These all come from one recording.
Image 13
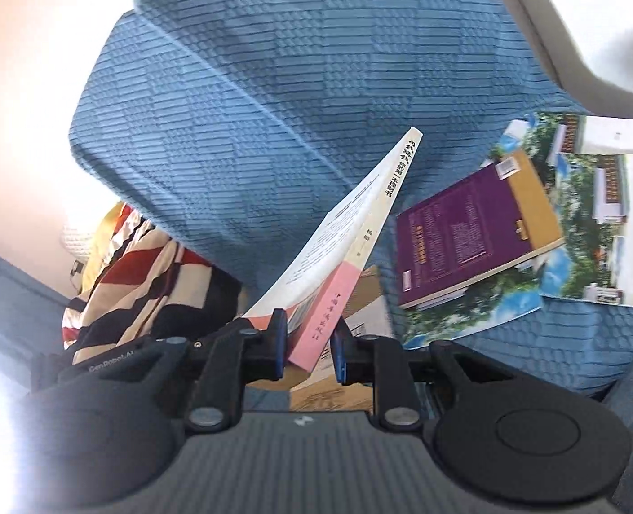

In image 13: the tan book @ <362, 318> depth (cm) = 44.0
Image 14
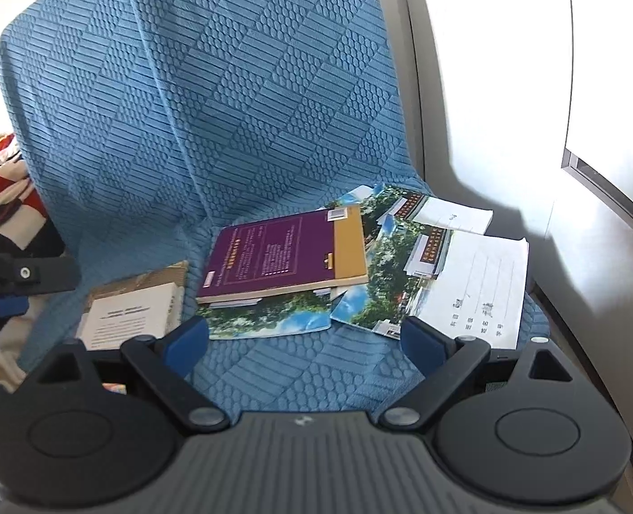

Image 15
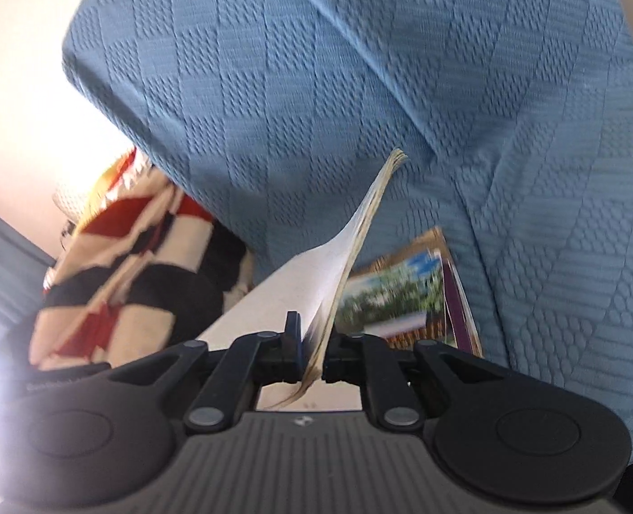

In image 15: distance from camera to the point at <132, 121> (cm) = 40.1
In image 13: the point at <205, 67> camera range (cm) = 37.6
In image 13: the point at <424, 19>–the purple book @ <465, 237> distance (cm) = 26.9
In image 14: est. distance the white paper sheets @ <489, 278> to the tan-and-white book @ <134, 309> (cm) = 43.9
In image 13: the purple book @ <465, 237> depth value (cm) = 36.6
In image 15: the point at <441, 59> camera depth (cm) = 27.9
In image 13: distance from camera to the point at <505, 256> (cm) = 31.3
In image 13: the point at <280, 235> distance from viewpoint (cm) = 60.5
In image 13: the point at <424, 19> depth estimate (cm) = 30.9
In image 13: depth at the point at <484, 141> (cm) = 40.4
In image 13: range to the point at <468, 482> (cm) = 4.0
